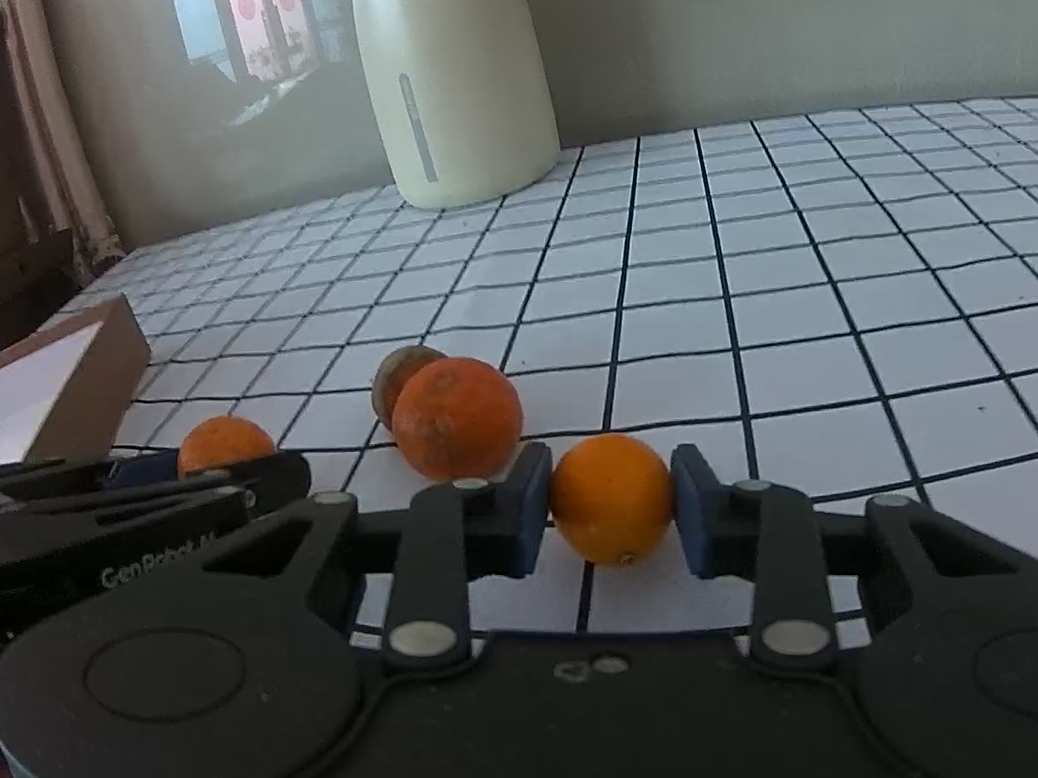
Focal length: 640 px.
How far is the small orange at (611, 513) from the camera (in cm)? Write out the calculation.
Actual size ≈ 2.8 cm
Edge pixels: (611, 434), (611, 564)
Apparent size = 564 - 434 = 130 px
Distance from the camera = focal length * actual size / apparent size = 640 * 2.8 / 130 = 13.8 cm
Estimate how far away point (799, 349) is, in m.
0.231
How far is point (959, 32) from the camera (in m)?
0.466
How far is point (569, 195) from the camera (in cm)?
42.5
